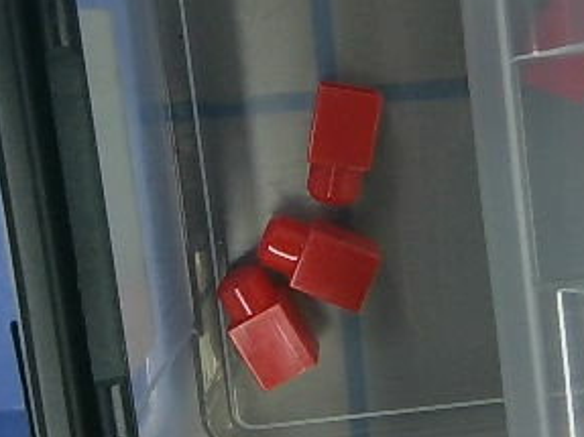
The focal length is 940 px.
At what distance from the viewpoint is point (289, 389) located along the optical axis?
1.660ft

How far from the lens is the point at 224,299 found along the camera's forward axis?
47.8 centimetres

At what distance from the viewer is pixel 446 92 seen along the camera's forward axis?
0.473 metres

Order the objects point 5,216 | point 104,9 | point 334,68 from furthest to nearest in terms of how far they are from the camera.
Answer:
point 334,68 → point 104,9 → point 5,216

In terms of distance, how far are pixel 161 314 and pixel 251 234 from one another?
63mm

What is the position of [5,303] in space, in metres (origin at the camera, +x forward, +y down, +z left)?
(0.501, 0.044, 0.149)

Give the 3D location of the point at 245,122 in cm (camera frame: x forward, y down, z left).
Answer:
(47.8, -4.9, 2.4)

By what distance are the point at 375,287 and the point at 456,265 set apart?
0.144 feet

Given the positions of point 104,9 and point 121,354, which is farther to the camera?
point 104,9

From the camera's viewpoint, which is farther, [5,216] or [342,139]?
[342,139]

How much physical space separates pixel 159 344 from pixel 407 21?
0.200 metres

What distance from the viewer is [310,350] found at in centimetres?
47.8

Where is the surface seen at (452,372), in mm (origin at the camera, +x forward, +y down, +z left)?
(504, 82, -85)

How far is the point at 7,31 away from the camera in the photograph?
0.970 feet

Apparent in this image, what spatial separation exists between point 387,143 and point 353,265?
0.066 m

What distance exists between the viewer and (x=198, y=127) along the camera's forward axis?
47.9 cm

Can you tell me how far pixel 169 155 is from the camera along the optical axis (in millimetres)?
480

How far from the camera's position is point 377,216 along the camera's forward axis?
1.596 ft

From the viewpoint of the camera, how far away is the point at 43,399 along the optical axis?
12.49 inches

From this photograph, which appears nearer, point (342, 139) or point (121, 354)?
point (121, 354)

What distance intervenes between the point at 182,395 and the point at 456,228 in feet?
0.544

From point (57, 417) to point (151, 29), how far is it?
217 mm

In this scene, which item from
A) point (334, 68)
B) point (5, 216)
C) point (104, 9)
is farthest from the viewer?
point (334, 68)
